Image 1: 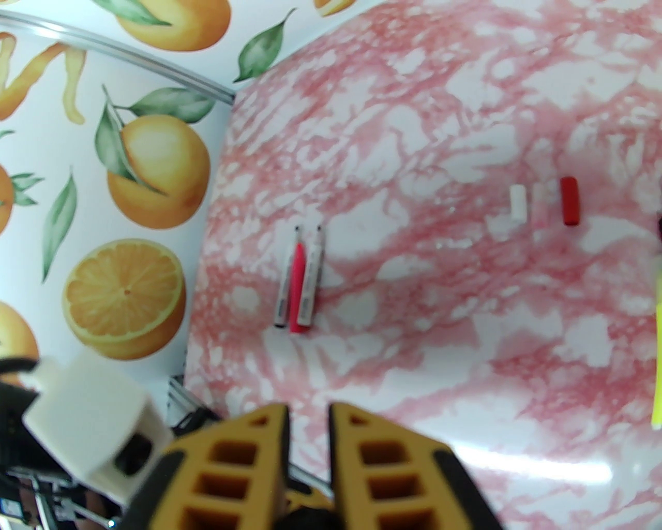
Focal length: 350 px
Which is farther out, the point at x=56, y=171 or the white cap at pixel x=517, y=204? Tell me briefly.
Looks like the point at x=56, y=171.
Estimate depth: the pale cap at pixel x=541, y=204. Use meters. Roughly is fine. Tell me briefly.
It's about 0.24 metres away.
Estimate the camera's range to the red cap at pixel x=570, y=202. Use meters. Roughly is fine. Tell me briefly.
It's roughly 0.21 metres from the lens.
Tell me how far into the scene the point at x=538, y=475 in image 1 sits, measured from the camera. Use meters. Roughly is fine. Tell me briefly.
Close to 0.18 metres.
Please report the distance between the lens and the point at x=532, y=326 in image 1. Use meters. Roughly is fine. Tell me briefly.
0.23 metres.
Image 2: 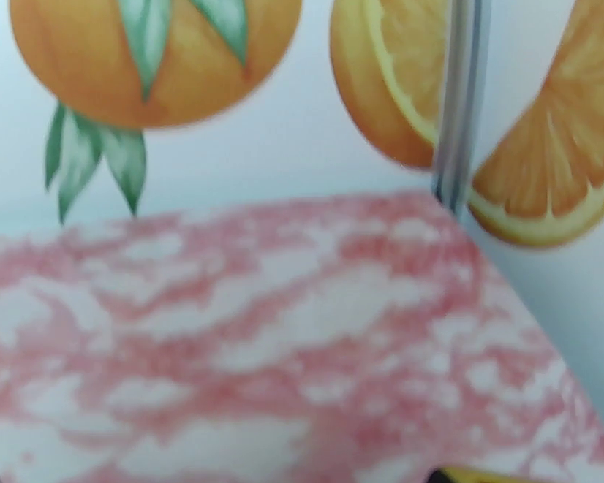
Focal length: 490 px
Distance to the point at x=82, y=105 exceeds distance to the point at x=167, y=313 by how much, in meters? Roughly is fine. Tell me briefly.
Depth difference is 0.06 metres.
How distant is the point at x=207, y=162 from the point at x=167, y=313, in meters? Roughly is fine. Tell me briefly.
It's about 0.18 metres.
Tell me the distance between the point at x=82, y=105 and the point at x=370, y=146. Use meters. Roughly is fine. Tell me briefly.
Just about 0.30 metres.
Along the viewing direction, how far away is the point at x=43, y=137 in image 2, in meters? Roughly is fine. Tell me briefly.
Estimated at 0.42 metres.
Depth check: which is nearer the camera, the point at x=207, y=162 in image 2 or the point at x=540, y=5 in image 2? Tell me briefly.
It's the point at x=540, y=5 in image 2.
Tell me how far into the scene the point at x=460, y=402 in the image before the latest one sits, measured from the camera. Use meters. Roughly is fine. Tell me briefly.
0.26 metres.
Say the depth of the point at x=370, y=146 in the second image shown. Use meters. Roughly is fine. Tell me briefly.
It's about 0.51 metres away.
